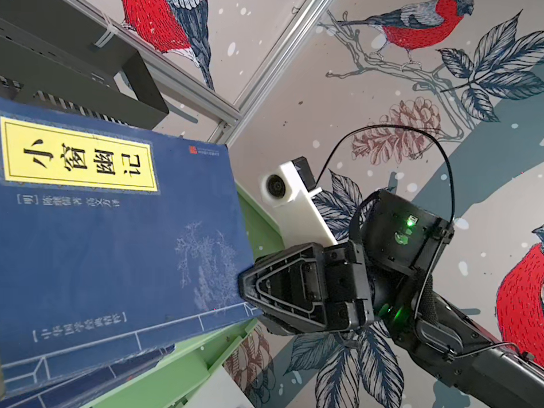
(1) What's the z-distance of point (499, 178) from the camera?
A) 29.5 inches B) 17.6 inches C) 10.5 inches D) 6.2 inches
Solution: A) 29.5 inches
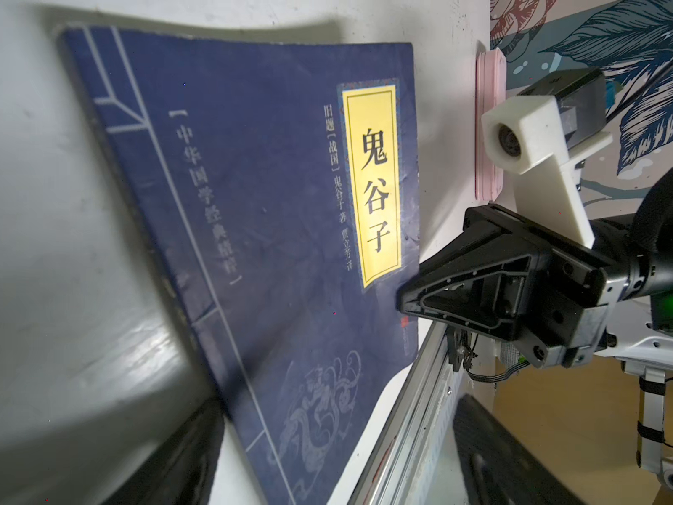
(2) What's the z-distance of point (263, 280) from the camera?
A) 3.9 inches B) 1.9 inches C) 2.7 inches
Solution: A) 3.9 inches
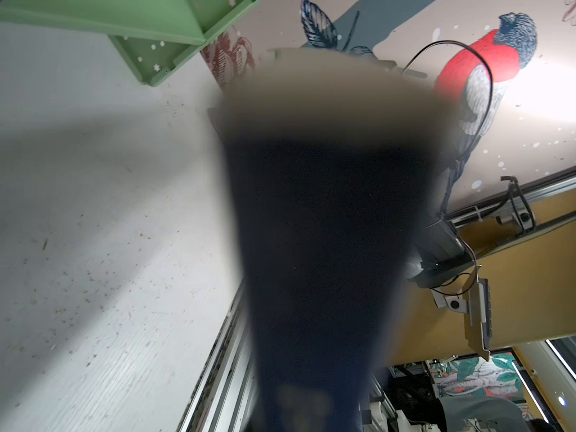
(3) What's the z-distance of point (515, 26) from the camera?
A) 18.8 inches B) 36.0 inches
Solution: A) 18.8 inches
